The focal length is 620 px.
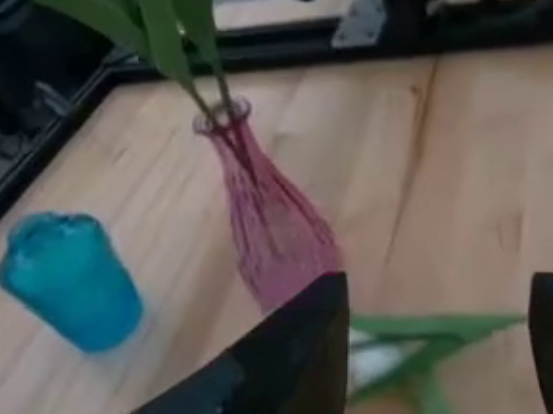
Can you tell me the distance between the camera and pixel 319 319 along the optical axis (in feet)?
0.278

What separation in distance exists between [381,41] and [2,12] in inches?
81.03

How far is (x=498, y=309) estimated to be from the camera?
0.371m

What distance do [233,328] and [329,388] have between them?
36.1 cm

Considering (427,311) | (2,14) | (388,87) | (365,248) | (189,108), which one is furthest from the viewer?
(2,14)

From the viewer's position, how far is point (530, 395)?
1.063 ft

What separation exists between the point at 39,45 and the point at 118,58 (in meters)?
1.787

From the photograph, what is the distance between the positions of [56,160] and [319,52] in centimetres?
29.7

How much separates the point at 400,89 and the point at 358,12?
0.139 meters

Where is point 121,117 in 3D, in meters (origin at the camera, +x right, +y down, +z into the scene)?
(-0.165, -0.099, 0.722)

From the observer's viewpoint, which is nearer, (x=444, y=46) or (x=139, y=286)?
(x=139, y=286)

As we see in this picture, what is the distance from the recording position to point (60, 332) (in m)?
0.460

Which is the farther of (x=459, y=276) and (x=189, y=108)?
(x=189, y=108)

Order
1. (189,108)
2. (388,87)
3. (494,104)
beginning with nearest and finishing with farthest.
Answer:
(494,104) < (388,87) < (189,108)

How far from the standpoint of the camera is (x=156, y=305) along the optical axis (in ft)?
1.592

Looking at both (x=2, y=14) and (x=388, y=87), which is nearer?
(x=388, y=87)

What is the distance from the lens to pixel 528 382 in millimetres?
330

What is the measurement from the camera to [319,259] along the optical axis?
0.419 meters

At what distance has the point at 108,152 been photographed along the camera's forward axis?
67.7 centimetres

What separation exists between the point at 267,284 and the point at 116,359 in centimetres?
12.4

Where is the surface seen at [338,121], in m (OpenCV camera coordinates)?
(0.060, -0.080, 0.581)

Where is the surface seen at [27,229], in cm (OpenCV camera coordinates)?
(-15.5, 1.4, 43.0)

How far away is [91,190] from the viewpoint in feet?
2.068
